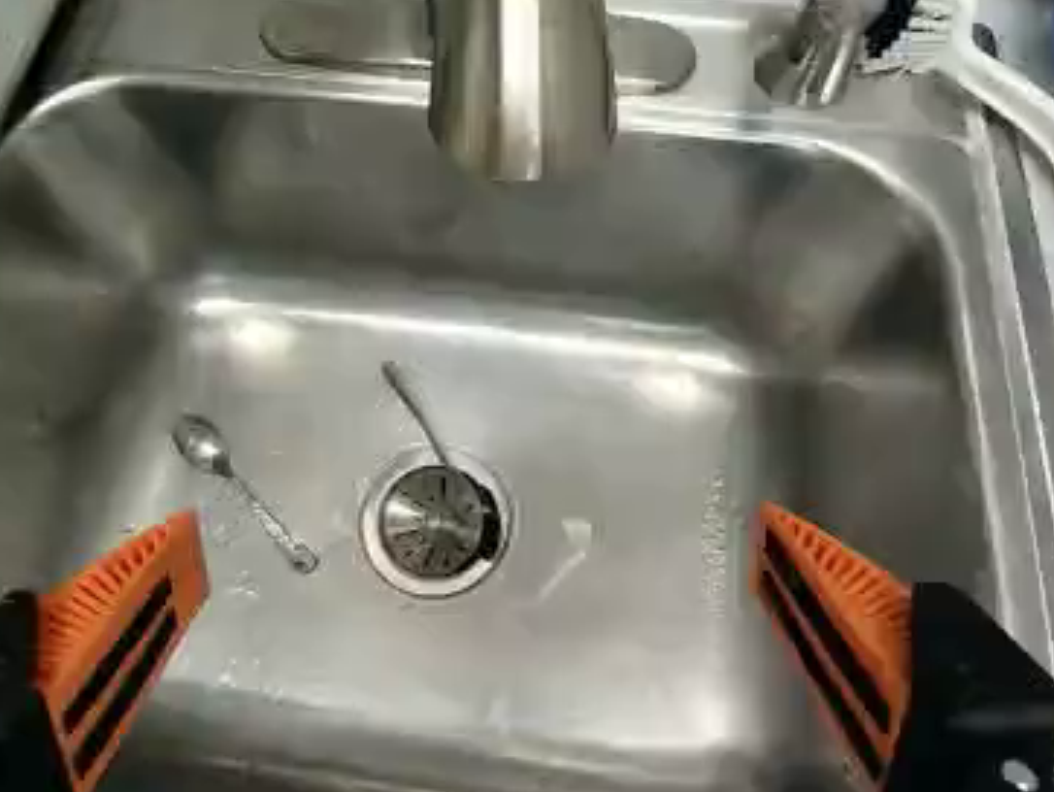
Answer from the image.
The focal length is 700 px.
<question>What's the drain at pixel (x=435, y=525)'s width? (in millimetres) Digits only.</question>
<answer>110</answer>
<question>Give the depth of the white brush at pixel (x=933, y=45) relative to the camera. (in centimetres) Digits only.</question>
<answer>38.3</answer>
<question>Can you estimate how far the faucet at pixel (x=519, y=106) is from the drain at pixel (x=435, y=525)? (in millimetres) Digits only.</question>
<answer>408</answer>
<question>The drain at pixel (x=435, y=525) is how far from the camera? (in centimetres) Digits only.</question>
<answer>53.6</answer>
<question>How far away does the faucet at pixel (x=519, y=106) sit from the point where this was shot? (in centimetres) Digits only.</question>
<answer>17.8</answer>
